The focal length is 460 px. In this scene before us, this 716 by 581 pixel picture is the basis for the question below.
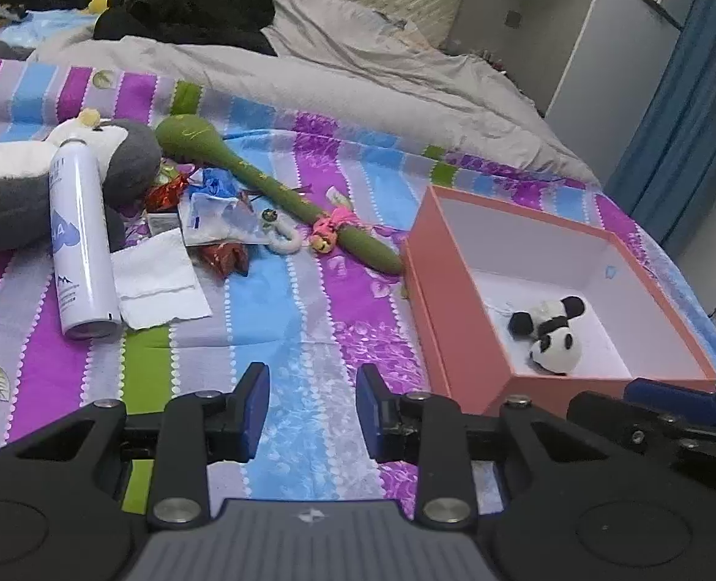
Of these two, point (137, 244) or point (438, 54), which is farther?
point (438, 54)

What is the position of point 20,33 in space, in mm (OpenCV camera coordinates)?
(-1028, -795, 961)

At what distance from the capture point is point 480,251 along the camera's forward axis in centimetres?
63.5

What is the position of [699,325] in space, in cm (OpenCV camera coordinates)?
(66.5, 7.6, 70.6)

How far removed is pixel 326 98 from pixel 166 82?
290mm

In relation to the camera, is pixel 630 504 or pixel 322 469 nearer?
pixel 630 504

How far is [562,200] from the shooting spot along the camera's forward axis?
91.8cm

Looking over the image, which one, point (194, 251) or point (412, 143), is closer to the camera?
point (194, 251)

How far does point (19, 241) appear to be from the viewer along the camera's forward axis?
0.391 metres

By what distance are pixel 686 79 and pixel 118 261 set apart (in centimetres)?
270.5

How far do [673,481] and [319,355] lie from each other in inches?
15.99

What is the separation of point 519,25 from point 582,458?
2.539 meters

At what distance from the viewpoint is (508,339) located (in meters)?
0.556

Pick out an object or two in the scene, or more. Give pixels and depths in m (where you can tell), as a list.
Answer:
- green long-handled massage stick (278, 190): 0.621 m
- grey duvet (346, 68)
- white tissue (159, 282): 0.458 m
- orange box (462, 300): 0.432 m
- small panda plush (551, 334): 0.518 m
- white spray can (82, 245): 0.375 m

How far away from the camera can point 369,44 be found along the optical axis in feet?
3.615

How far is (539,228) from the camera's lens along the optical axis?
0.621 m

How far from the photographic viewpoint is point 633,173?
7.351 feet

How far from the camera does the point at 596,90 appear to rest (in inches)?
74.78
